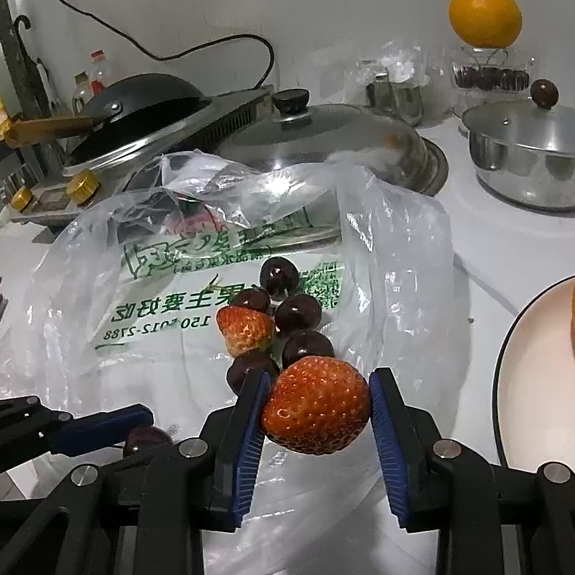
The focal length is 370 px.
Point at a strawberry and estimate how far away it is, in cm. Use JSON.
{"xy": [318, 407], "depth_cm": 10.1}
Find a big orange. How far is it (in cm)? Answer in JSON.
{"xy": [482, 12], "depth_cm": 31.7}
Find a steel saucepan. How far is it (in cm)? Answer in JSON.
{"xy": [539, 154], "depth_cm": 24.9}
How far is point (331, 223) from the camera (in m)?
0.287
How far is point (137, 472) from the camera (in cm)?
7.2
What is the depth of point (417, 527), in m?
0.065
